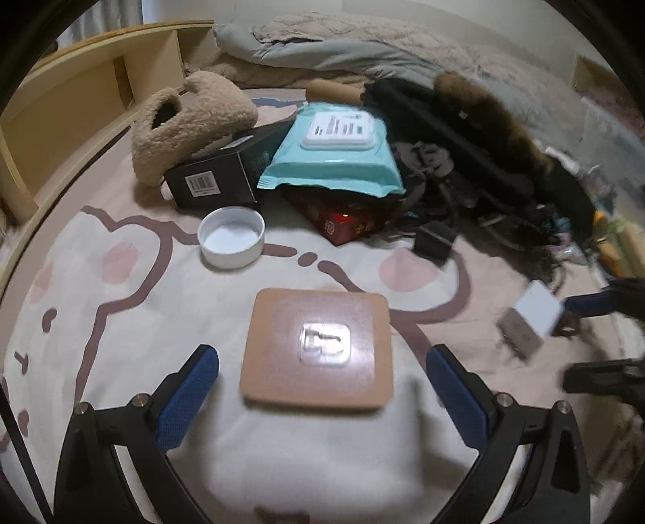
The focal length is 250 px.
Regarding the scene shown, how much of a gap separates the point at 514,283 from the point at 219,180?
257 mm

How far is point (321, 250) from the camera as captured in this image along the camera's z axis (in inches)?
7.24

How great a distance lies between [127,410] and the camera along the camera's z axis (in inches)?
2.26

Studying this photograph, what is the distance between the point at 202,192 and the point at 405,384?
0.213 meters

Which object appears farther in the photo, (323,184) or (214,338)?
(323,184)

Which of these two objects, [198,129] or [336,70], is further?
[336,70]

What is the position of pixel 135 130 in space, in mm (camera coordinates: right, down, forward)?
(-188, -149, 166)

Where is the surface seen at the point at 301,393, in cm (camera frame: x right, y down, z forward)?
(-0.9, 5.6, 10.9)

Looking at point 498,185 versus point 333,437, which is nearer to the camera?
point 333,437

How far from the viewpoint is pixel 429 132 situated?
0.172m

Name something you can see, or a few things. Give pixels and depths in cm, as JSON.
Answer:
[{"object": "tan square block", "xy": [319, 349], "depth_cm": 12.2}, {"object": "patterned blanket", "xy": [121, 335], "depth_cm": 12.7}]

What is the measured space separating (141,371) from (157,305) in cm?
4.9

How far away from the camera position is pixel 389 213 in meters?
0.187

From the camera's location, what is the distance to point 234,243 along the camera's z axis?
0.183m

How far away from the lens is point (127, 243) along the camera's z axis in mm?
173

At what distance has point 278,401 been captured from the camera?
0.107 m

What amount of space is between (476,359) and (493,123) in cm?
18.7

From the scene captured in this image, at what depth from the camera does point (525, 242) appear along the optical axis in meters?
0.170
